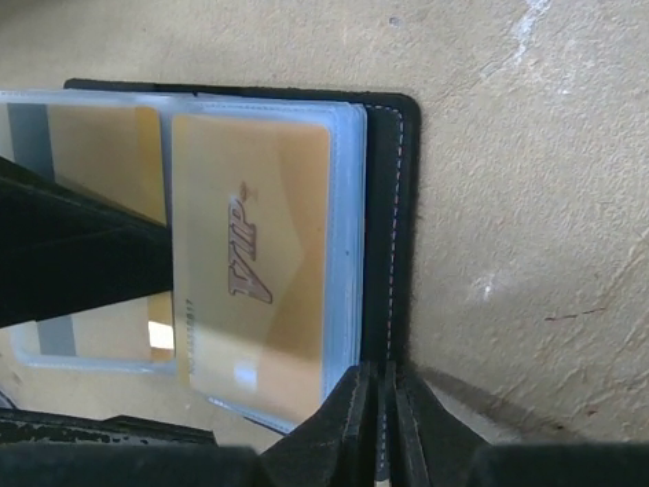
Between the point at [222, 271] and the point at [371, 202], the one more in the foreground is the point at [371, 202].
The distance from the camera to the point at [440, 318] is 15.0 cm.
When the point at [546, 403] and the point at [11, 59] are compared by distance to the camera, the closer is the point at [546, 403].
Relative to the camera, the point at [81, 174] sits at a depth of 19.2 cm.
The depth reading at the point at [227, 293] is 17.9 cm.
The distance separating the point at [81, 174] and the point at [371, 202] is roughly 9.6 cm.
